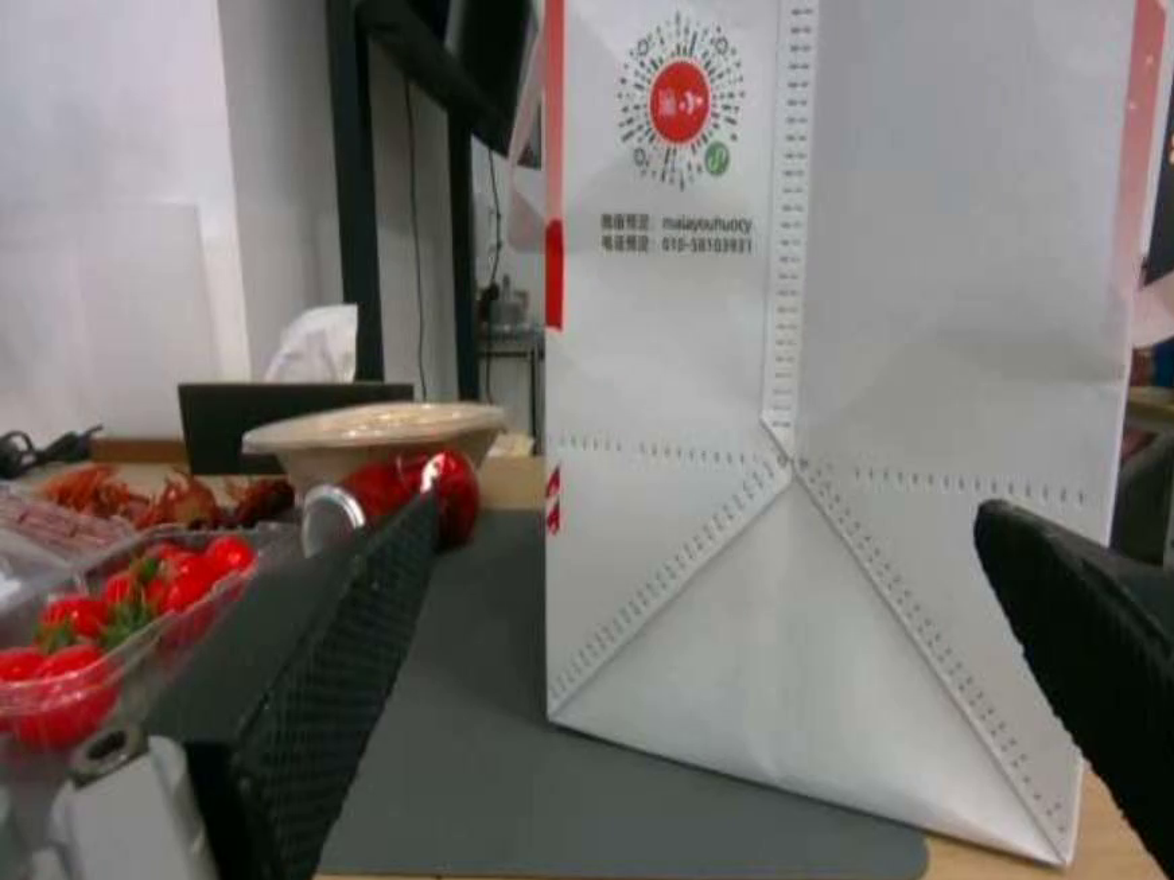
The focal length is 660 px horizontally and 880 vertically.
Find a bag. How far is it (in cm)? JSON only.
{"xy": [836, 401], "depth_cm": 22.4}
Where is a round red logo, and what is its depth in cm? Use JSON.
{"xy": [680, 98], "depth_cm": 23.2}
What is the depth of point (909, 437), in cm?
21.3
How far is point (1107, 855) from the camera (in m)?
0.218
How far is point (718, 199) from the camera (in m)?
0.232
